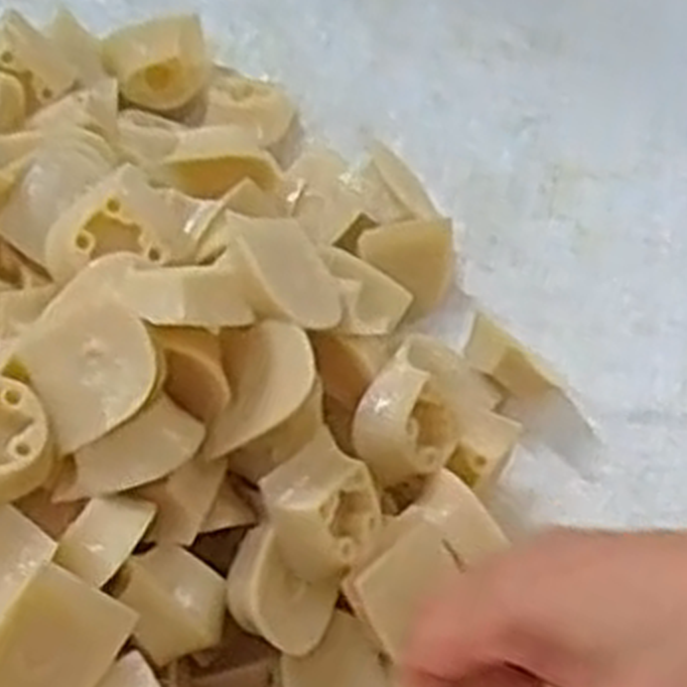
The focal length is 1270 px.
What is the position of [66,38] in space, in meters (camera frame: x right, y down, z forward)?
(-0.124, -0.135, 0.576)

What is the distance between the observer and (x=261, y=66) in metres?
0.60

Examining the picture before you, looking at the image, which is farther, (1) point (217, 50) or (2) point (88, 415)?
(1) point (217, 50)

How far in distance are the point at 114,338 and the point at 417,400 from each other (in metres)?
0.12

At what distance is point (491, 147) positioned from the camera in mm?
571

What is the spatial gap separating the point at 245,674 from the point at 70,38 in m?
0.30

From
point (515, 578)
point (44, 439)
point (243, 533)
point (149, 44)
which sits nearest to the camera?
point (515, 578)

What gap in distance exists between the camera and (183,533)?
1.336 feet

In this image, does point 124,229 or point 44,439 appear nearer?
point 44,439

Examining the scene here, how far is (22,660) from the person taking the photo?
359 mm

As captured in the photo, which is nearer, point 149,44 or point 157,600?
point 157,600

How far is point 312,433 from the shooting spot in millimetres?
426

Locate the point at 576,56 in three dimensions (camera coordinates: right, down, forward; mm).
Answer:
(107, -131, 594)

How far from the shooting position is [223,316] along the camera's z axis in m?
0.40

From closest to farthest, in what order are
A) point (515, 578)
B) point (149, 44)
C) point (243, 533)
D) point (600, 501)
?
point (515, 578)
point (243, 533)
point (600, 501)
point (149, 44)

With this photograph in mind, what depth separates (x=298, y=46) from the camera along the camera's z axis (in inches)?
23.46

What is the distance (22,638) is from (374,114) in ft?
1.01

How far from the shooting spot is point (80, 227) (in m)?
0.43

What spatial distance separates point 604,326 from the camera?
1.734ft

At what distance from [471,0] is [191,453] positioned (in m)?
0.30

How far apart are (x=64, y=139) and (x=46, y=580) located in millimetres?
174

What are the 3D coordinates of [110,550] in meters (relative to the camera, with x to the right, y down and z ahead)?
(-0.072, 0.064, 0.389)

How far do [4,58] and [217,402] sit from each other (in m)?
0.20
